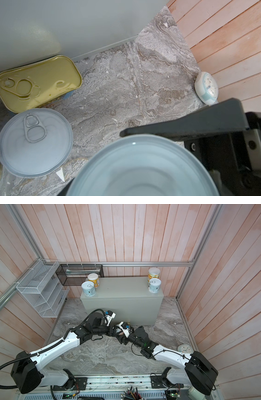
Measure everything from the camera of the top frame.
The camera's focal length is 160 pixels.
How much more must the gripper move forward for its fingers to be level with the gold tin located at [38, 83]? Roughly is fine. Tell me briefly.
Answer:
Still 137mm.
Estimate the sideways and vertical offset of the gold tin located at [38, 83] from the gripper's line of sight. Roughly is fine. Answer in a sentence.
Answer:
Adjust 140mm to the left and 5mm up.
